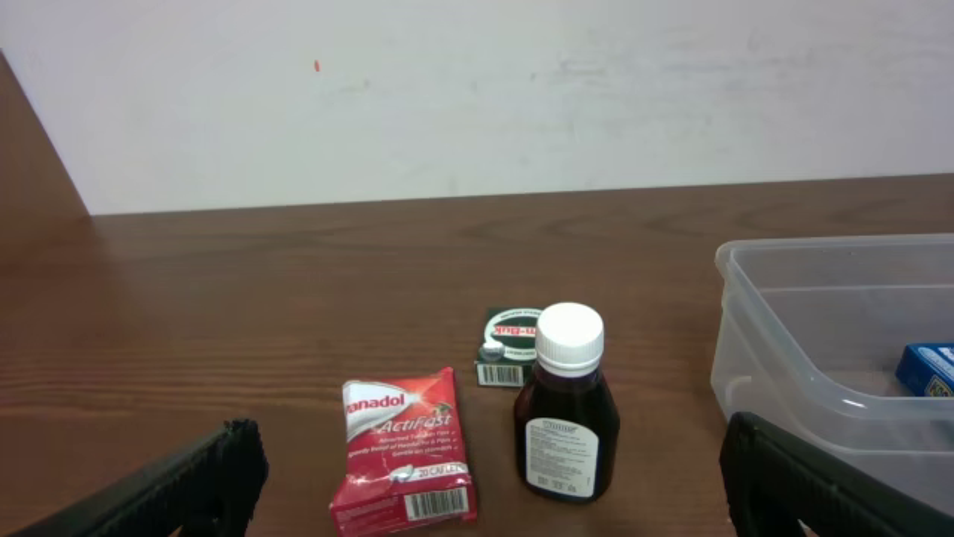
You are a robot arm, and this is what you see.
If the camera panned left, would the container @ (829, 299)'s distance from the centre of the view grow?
yes
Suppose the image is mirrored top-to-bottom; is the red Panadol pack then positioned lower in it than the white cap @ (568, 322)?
no
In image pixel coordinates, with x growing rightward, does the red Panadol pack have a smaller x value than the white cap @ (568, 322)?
yes
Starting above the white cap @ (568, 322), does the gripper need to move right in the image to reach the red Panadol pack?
no
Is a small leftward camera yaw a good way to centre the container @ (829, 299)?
no
